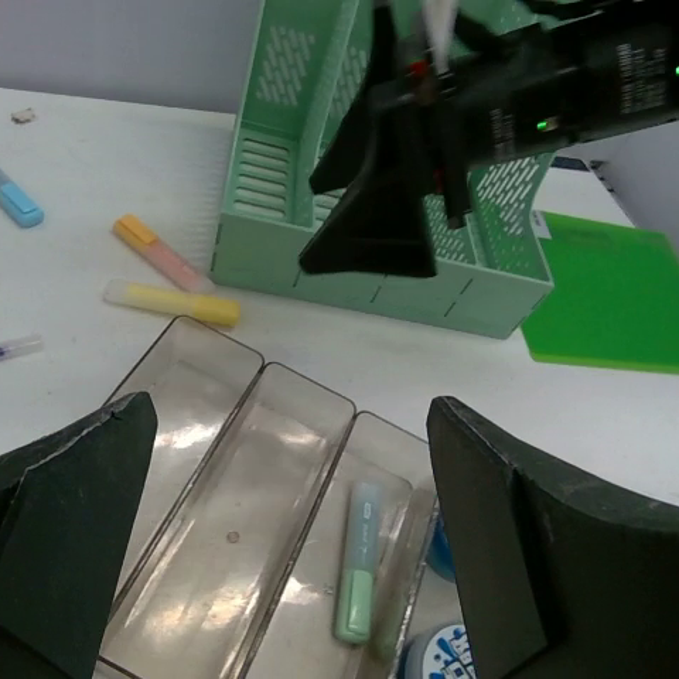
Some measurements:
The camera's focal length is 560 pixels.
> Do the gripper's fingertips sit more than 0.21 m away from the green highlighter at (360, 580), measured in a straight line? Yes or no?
Yes
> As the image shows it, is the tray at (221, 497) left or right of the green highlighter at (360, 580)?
left
